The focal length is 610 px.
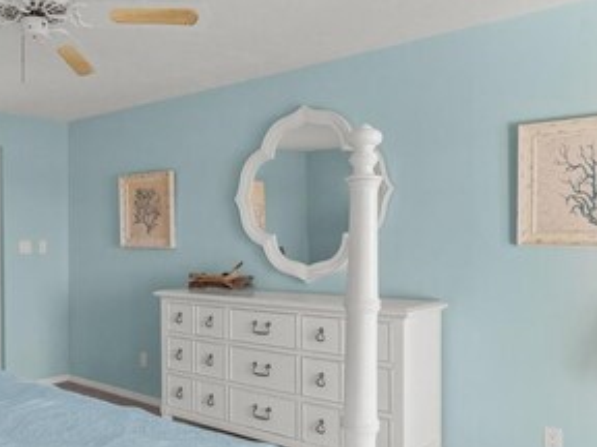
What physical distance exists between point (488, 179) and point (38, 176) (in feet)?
11.4

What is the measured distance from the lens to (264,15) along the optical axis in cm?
292

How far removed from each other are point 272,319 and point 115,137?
2.32 metres

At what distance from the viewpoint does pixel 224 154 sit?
13.9 ft

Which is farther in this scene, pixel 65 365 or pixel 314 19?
pixel 65 365

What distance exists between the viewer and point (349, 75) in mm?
3700

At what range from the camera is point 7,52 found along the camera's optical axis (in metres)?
3.11

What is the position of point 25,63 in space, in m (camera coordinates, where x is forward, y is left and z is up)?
(3.33, 1.59, 0.95)

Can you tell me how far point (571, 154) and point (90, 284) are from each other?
358 cm

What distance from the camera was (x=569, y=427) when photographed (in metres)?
3.11

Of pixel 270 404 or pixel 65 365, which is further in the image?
pixel 65 365

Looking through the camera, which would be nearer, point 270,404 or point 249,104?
point 270,404

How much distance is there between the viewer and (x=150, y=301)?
4579 millimetres

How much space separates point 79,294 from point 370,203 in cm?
378

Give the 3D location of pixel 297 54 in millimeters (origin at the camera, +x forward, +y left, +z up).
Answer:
(3599, 36, 966)

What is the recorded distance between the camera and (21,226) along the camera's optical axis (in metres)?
4.73

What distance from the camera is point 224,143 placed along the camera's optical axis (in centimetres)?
422

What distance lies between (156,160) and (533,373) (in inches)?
111

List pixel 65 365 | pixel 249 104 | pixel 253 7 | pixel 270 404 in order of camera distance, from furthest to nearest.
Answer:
pixel 65 365, pixel 249 104, pixel 270 404, pixel 253 7

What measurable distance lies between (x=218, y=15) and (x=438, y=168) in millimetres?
1411

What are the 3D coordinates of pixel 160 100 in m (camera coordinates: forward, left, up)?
(4.50, 1.05, 0.93)

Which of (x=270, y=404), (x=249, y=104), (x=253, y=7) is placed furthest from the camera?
(x=249, y=104)

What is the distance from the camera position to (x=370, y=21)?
10.3 ft
